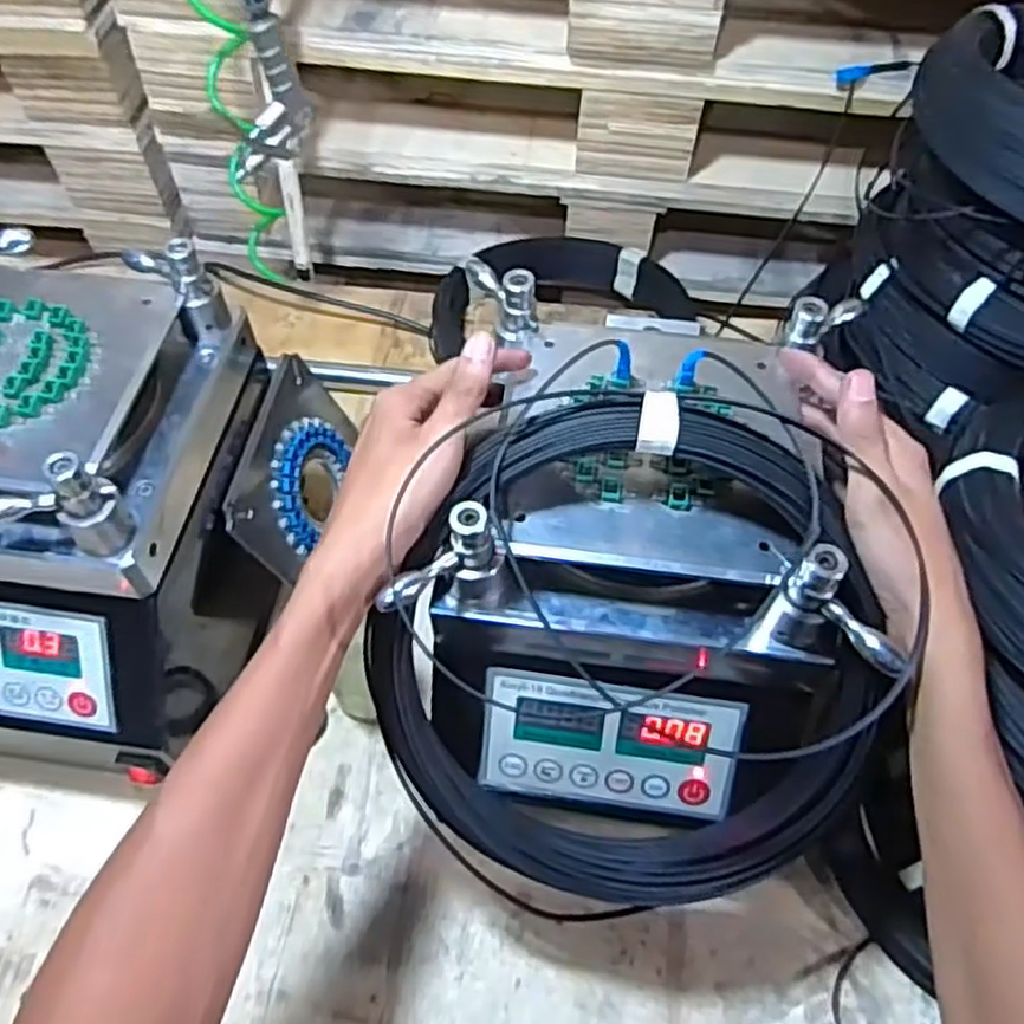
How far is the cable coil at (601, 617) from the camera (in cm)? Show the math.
Endpoints: (364, 661), (905, 661)
True size: about 29.6 cm
Size in the image = 905 - 364 = 541 px
Focal length: about 870 px
Depth = focal length * true size / size in the image = 870 * 29.6 / 541 = 47.6 cm
